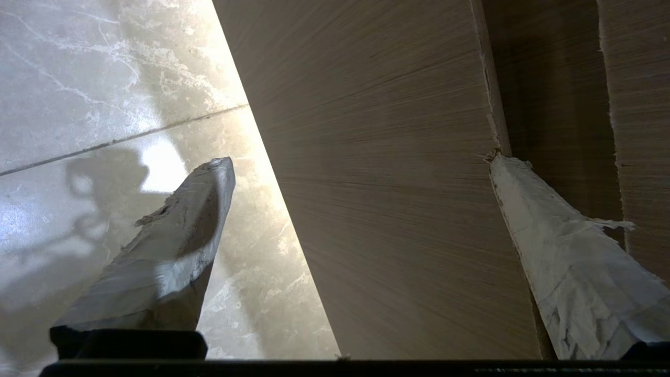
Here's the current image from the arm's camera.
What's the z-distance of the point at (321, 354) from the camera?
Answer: 61.6 cm
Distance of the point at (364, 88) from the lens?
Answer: 15.4 cm
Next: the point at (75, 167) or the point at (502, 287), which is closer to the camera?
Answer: The point at (502, 287)
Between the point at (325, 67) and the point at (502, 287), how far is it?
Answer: 13.2 cm
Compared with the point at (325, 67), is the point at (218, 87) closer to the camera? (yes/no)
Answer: No
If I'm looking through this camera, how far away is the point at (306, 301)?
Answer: 59.1 cm
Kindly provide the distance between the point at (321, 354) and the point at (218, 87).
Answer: 49.5 cm
